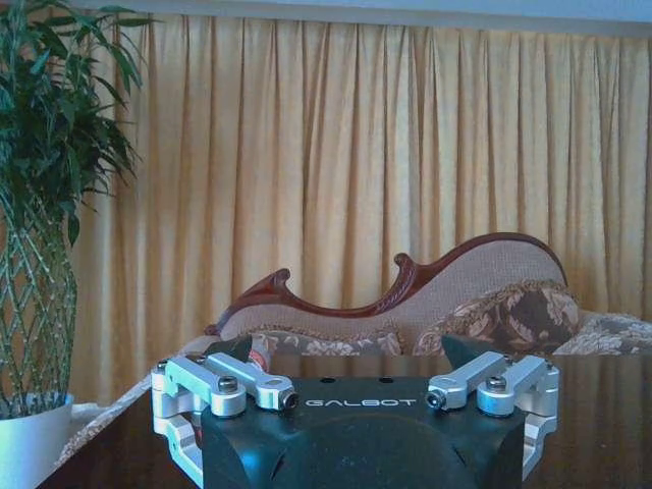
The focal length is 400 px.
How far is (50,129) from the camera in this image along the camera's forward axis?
1.57 meters

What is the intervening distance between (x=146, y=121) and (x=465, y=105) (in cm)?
191.2

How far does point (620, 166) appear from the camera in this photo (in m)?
2.56

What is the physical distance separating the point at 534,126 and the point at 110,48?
239.7 centimetres

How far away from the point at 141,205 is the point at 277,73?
3.635 ft

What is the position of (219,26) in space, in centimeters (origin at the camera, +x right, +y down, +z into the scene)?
(-63.7, -130.9, 234.6)

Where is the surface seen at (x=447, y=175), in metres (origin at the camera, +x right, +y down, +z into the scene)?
(0.728, -0.448, 2.437)

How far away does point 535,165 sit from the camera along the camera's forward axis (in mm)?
2486

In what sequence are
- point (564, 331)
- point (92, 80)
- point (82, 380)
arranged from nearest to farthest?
point (564, 331) → point (92, 80) → point (82, 380)

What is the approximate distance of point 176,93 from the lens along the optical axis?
232.5cm

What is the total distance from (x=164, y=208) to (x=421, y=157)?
155.7cm

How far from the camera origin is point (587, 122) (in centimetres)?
252.2

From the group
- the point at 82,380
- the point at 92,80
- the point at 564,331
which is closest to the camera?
the point at 564,331

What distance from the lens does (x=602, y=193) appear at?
2469 millimetres

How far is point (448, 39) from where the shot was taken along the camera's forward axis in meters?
2.46

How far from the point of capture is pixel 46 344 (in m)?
1.68

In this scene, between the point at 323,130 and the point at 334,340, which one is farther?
the point at 323,130

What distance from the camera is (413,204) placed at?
2.39 m

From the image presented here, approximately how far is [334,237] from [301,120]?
0.71 m

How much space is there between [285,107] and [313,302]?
1.16 m

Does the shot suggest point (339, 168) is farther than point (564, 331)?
Yes

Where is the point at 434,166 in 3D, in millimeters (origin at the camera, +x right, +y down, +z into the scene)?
(652, -507, 2453)

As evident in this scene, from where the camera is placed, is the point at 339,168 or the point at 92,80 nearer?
the point at 92,80
